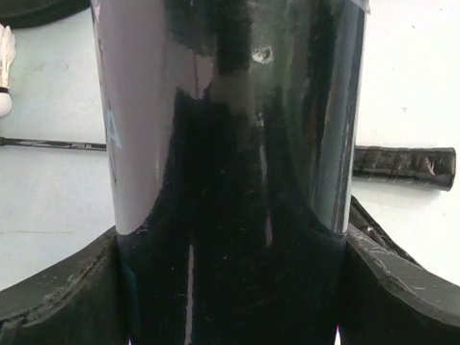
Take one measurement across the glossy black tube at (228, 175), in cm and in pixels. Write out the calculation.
Real size ≈ 5.7 cm
Edge pixels: (112, 175), (350, 175)
Size in the image = 350 − 112 = 238 px
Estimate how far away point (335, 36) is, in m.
0.079
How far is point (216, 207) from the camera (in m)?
0.086
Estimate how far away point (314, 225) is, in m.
0.093
